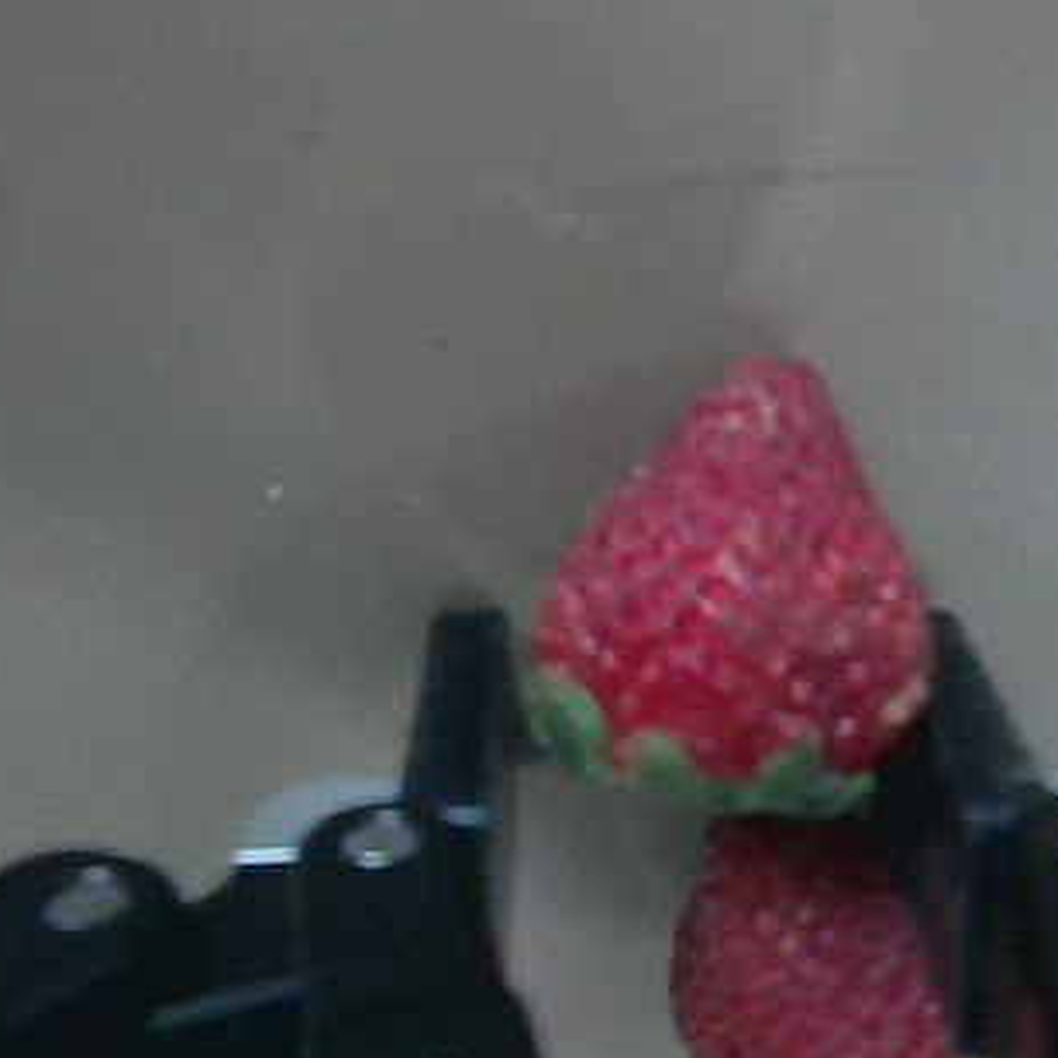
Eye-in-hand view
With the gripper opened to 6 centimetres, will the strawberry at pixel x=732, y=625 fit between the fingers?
Yes.

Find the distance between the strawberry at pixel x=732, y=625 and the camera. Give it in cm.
Its depth is about 12.2 centimetres.

